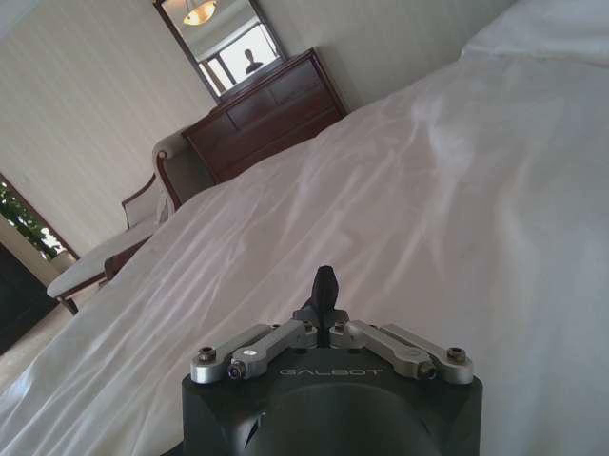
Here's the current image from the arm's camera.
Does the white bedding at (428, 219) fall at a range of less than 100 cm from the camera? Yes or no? Yes
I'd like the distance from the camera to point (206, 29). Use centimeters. Around 287.5 cm
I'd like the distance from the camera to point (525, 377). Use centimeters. Around 22.7 cm
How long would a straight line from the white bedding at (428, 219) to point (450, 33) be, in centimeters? Around 293.8 cm
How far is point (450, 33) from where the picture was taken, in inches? Around 108.8 in
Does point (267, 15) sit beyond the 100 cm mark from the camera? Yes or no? Yes
